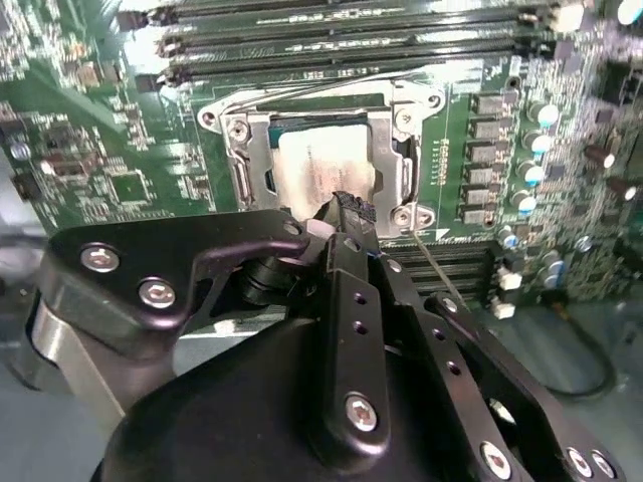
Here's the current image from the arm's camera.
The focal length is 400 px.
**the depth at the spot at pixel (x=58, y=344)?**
Looks like 6.8 cm.

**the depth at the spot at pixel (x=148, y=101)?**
Looks like 16.4 cm.

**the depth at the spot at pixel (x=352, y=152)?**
Looks like 16.6 cm.

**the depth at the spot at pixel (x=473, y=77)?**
Looks like 15.9 cm.

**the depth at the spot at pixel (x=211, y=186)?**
Looks like 18.5 cm.

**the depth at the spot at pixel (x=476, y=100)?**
Looks like 16.0 cm.

